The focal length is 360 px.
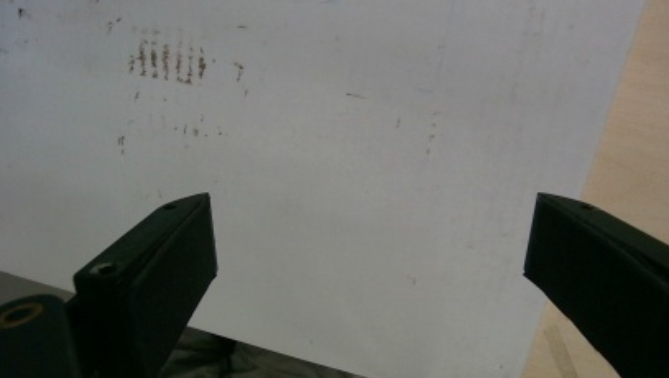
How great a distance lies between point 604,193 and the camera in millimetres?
270

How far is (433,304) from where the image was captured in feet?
0.963

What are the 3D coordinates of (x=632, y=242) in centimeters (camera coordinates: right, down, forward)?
(5.9, 1.1, 7.0)

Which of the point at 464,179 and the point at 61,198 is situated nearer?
the point at 464,179

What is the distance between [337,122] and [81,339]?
24.1 cm

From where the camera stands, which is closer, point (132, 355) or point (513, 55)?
point (132, 355)

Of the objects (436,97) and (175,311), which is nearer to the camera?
(175,311)

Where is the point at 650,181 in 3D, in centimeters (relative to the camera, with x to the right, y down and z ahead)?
(23.6, -0.6, 26.4)

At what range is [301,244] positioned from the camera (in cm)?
30.6

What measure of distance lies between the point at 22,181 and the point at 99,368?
1.277 ft

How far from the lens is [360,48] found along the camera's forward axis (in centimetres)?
27.2

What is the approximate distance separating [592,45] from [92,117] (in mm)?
407

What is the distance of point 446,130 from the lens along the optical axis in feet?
0.887

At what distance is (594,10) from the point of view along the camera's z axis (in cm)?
24.1

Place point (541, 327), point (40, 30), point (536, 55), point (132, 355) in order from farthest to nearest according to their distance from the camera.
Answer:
1. point (40, 30)
2. point (541, 327)
3. point (536, 55)
4. point (132, 355)

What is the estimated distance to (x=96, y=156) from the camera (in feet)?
1.077

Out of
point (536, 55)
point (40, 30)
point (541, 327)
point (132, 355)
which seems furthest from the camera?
point (40, 30)

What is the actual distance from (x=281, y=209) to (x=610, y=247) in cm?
25.4

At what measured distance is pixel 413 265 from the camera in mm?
291

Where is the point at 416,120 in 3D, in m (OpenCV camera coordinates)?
(0.063, -0.052, 0.273)

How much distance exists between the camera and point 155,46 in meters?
0.301

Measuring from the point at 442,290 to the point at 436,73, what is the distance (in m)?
0.171

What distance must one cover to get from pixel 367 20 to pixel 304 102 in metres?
0.078
